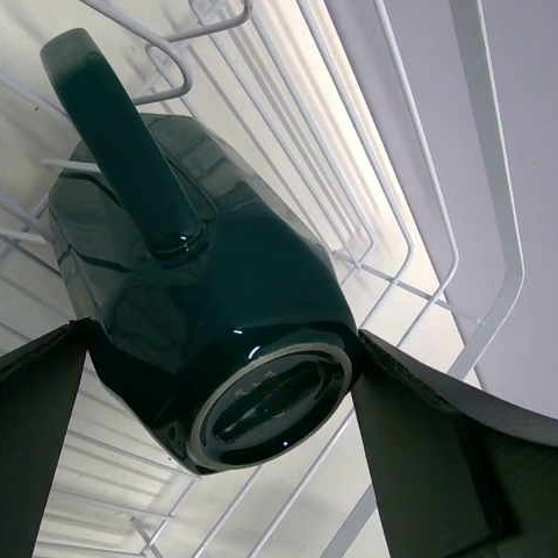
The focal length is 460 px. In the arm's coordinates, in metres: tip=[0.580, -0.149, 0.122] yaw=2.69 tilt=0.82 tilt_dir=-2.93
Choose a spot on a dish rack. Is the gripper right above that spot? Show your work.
Dish rack: at (270, 58)
Spot straight below the gripper: (215, 335)
Offset right in the picture: about 0.105 m
Offset up in the picture: about 0.089 m
Picture right, in the arm's axes = (cos(yaw), sin(yaw)) = (cos(2.69), sin(2.69)) = (-0.900, 0.436)
Picture up, in the arm's axes = (-sin(yaw), cos(yaw)) = (-0.436, -0.900)
Move = offset right * picture right + offset up * picture up = 0.105 * (-0.900, 0.436) + 0.089 * (-0.436, -0.900) = (-0.133, -0.034) m
Target = tip + move = (0.580, -0.149) + (-0.133, -0.034) = (0.447, -0.183) m
Length of the move = sqrt((-0.133)^2 + (-0.034)^2) = 0.137 m
Lined up (within 0.02 m)? 0.137 >= 0.02, so no
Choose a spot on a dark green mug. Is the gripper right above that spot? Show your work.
Dark green mug: at (207, 291)
Spot straight below the gripper: (215, 335)
Offset right in the picture: about -0.024 m
Offset up in the picture: about 0.034 m
Picture right, in the arm's axes = (cos(yaw), sin(yaw)) = (cos(2.69), sin(2.69)) = (-0.900, 0.436)
Picture up, in the arm's axes = (-sin(yaw), cos(yaw)) = (-0.436, -0.900)
Move = offset right * picture right + offset up * picture up = -0.024 * (-0.900, 0.436) + 0.034 * (-0.436, -0.900) = (0.007, -0.041) m
Target = tip + move = (0.580, -0.149) + (0.007, -0.041) = (0.587, -0.190) m
Length of the move = sqrt(0.007^2 + (-0.041)^2) = 0.042 m
Lined up (within 0.02 m)? 0.042 >= 0.02, so no
